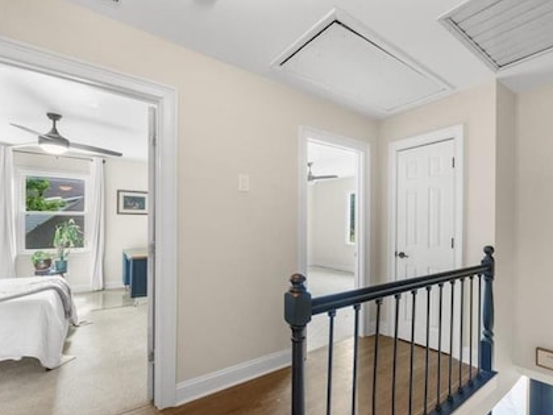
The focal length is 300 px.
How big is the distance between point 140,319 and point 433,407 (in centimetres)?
367

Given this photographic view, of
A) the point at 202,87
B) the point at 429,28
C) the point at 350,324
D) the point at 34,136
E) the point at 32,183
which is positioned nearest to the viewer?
the point at 429,28

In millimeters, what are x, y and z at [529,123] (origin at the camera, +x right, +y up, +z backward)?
(2318, 762, -2399)

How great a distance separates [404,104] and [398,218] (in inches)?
45.3

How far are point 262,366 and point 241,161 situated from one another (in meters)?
1.66

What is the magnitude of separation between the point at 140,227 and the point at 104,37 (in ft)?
16.0

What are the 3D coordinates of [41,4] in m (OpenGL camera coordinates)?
(-1.19, 1.05, -1.87)

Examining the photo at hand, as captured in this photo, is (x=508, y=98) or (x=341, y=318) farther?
(x=341, y=318)

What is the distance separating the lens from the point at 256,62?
7.73 ft

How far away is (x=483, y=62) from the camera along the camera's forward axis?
6.80 ft

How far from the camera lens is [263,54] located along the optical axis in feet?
7.36

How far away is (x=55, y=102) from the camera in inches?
138

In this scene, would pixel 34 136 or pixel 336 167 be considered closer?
pixel 34 136

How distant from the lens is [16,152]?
5.57 m

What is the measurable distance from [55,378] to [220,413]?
5.04 feet

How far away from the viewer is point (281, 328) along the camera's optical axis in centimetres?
251

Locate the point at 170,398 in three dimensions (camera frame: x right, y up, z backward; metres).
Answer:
(-0.66, -1.27, -2.01)

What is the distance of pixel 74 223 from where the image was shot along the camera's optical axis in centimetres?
594

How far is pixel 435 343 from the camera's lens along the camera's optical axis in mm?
2560

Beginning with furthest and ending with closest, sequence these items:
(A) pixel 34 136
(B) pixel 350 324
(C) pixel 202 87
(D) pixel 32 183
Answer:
(D) pixel 32 183
(A) pixel 34 136
(B) pixel 350 324
(C) pixel 202 87

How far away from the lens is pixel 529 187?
2351 millimetres

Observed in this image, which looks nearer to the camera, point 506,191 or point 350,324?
point 506,191

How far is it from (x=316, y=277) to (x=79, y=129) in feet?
16.7
